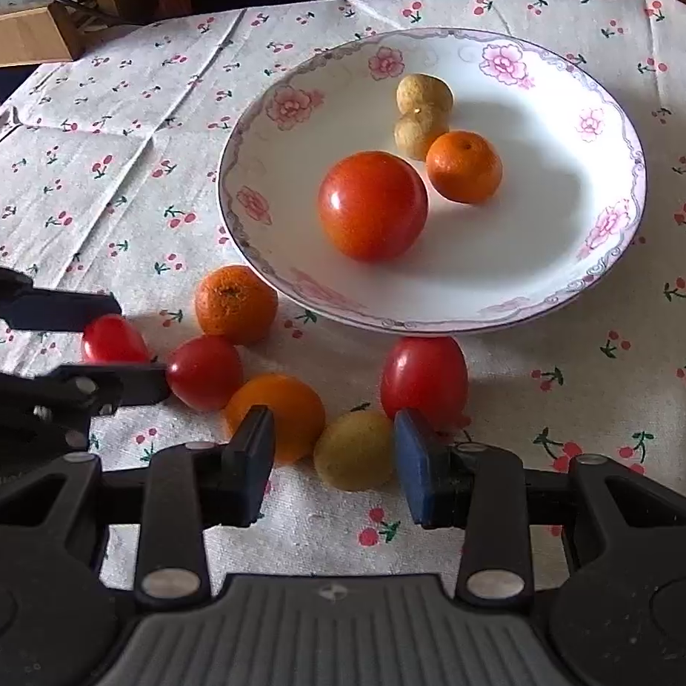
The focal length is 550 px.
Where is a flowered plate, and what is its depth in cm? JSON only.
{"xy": [618, 223], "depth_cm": 19.0}
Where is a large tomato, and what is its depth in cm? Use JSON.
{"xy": [373, 204], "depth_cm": 20.2}
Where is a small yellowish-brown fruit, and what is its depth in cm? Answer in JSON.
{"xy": [355, 449], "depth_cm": 17.1}
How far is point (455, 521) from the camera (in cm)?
9.6
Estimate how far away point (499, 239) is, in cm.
22.3
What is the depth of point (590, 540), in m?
0.069
